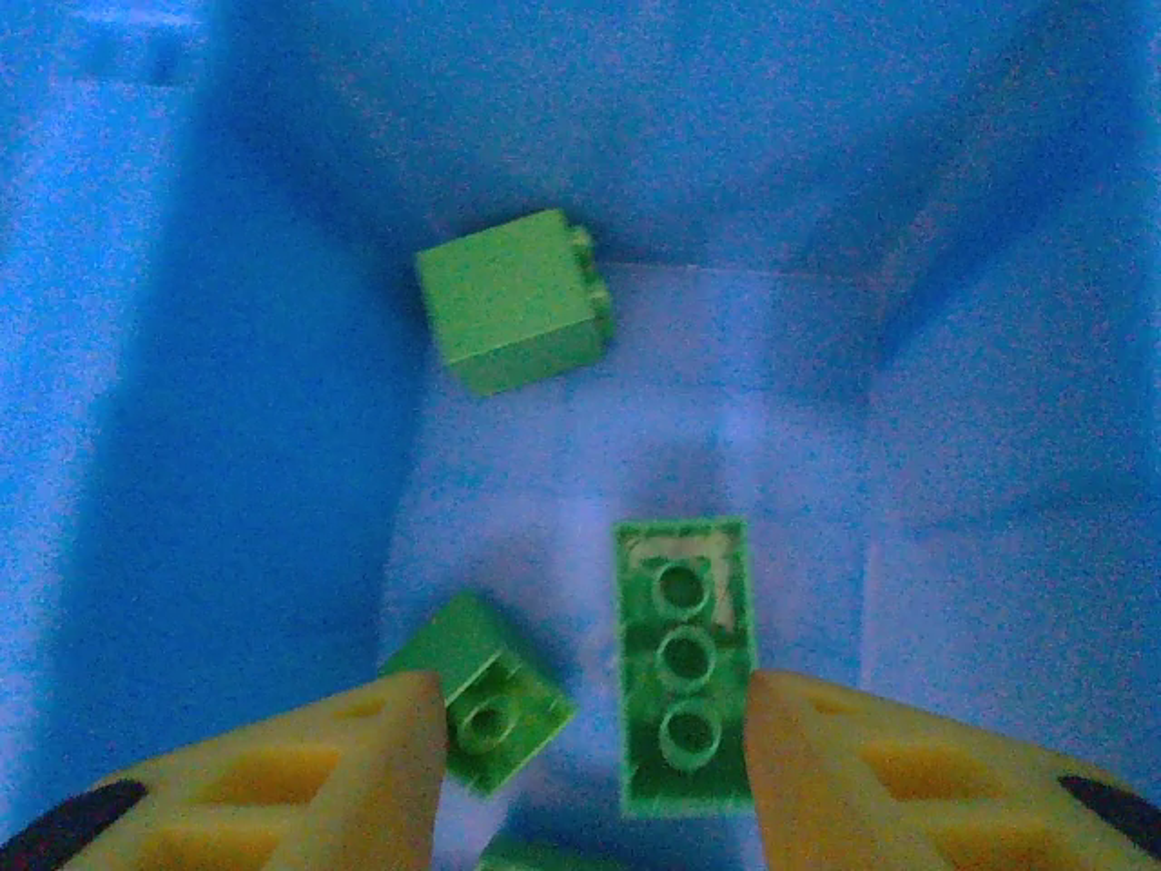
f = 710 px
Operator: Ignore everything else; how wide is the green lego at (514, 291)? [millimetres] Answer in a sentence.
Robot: To grasp the green lego at (514, 291), the gripper must open about 43 mm.
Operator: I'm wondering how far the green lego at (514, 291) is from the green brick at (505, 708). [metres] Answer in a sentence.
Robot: Measured in 3D, the distance from the green brick at (505, 708) to the green lego at (514, 291) is 0.100 m.
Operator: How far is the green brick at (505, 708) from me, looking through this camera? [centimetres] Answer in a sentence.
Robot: From the lens, the green brick at (505, 708) is about 16.8 cm away.
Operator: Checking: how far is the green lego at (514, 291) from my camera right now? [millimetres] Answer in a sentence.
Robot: The green lego at (514, 291) has a depth from the camera of 174 mm.
